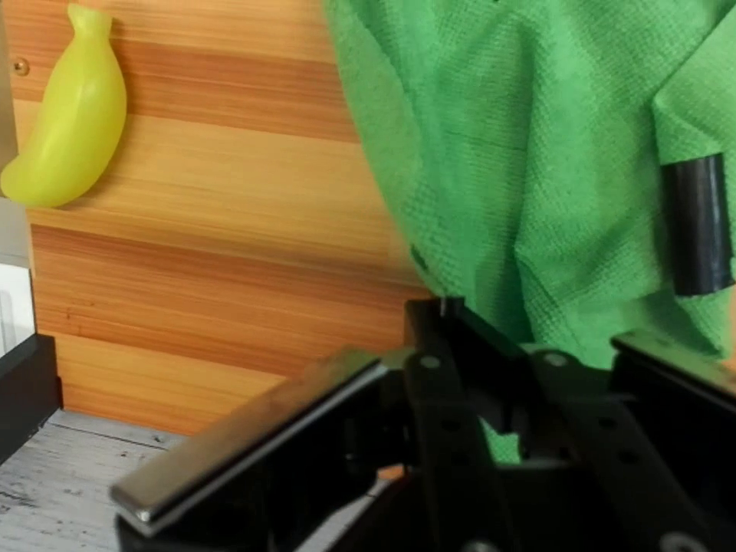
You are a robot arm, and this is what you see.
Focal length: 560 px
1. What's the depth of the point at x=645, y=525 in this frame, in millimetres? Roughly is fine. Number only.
73
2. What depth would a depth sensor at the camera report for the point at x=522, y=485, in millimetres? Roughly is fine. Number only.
92
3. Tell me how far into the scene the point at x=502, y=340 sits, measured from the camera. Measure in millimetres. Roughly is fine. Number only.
141
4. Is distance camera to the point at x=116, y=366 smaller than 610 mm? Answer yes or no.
yes
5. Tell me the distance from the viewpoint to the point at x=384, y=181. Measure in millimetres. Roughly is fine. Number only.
169
